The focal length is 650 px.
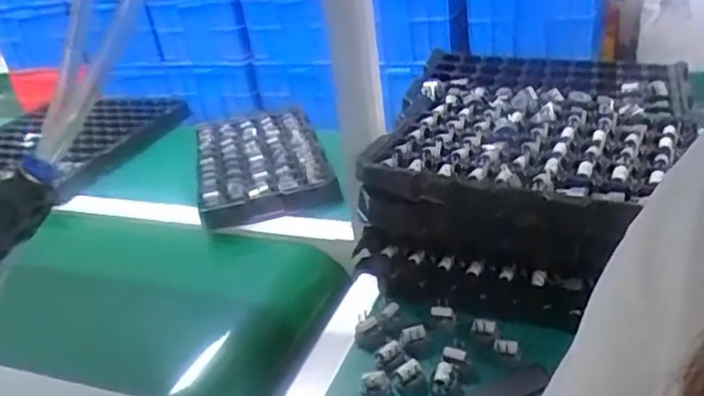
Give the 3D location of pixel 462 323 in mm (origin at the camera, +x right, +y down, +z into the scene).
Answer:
(114, 131, 670)

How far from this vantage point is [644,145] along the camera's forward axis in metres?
0.663

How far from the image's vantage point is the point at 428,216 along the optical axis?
0.679 metres

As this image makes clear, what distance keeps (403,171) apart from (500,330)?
0.187 meters

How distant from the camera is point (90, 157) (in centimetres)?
119.2

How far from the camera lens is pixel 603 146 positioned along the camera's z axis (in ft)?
2.211

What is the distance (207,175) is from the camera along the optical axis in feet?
3.333

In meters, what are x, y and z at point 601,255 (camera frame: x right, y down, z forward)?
(0.233, 0.054, 0.602)

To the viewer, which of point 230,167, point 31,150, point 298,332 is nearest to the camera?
point 298,332

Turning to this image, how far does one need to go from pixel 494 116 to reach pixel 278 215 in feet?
1.134

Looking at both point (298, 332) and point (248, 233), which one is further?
point (248, 233)

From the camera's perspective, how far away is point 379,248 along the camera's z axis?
2.366ft

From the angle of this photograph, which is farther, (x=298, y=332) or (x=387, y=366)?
(x=298, y=332)

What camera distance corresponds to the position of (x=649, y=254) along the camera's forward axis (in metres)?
0.289

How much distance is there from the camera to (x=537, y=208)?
604 millimetres

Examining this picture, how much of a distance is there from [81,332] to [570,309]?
692 mm

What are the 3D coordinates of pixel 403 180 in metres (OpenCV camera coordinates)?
(0.052, -0.018, 0.662)

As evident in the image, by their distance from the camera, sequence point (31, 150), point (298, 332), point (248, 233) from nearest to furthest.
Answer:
point (298, 332), point (248, 233), point (31, 150)

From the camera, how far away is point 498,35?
2678 millimetres

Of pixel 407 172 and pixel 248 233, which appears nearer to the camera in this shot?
pixel 407 172

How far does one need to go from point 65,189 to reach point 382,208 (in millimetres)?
746

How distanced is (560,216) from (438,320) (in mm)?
167

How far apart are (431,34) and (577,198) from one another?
2.331 meters
